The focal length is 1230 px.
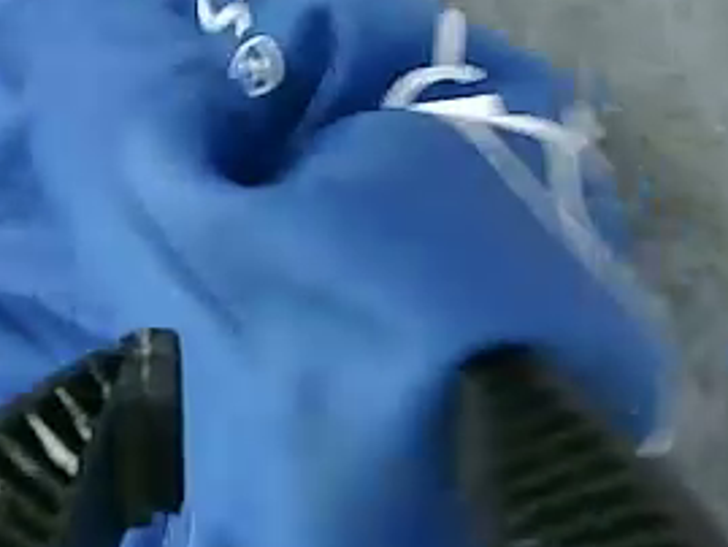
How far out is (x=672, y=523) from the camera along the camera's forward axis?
0.103 m

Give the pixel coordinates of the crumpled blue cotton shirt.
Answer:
(63, 185)

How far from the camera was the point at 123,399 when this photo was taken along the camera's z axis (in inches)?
4.67

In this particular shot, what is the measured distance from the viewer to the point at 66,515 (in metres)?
0.101

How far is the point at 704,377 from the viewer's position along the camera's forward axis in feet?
0.912

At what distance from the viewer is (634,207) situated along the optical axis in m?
0.281

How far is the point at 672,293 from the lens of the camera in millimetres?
279

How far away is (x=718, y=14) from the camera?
28.5 centimetres

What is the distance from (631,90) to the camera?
28.3 cm
